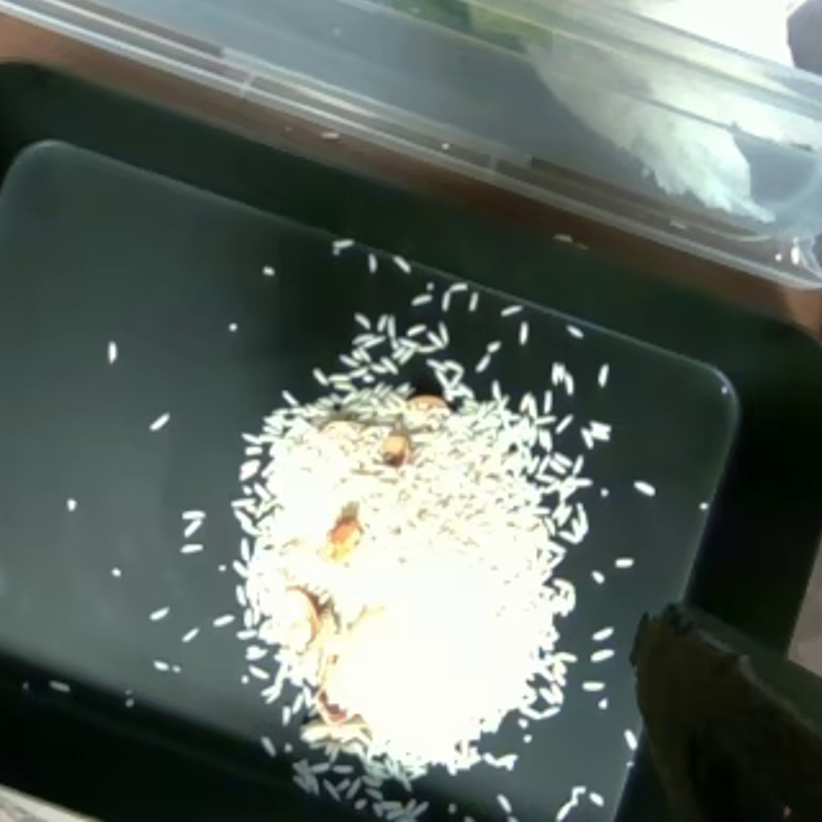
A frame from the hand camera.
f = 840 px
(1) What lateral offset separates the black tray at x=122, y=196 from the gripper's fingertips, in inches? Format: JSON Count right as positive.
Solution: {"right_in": -2.1}
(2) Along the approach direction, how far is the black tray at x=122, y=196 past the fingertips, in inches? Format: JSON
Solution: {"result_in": 7.6}
